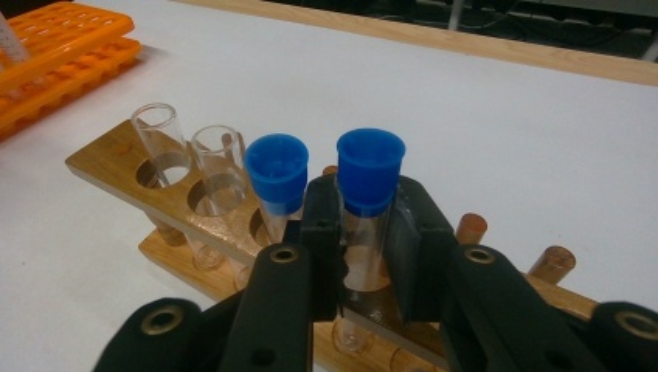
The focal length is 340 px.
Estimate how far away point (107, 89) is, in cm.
34.9
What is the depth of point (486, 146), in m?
0.263
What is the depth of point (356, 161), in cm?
6.8
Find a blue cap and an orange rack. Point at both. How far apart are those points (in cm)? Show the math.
Blue cap: pixel (371, 148), depth ≈ 7.3 cm
Orange rack: pixel (69, 33), depth ≈ 33.4 cm
Gap across the image ≈ 30.4 cm
Depth gap = 33.4 - 7.3 = 26.1 cm
Straight-line distance = √(gap across the image² + depth gap²) = √(30.4² + 26.1²) = 40.1 cm
